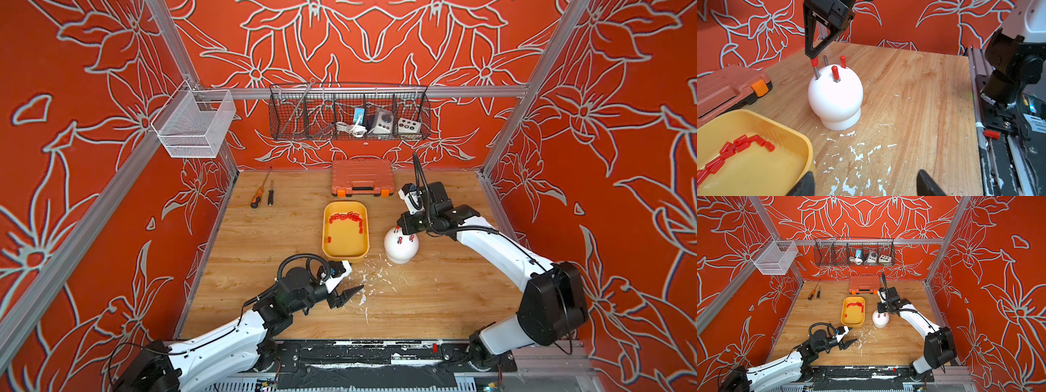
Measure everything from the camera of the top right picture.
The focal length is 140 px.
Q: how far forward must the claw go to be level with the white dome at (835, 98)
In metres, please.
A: Around 0.172 metres.
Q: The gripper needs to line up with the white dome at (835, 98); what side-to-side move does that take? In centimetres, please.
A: Left: 5.1 centimetres.
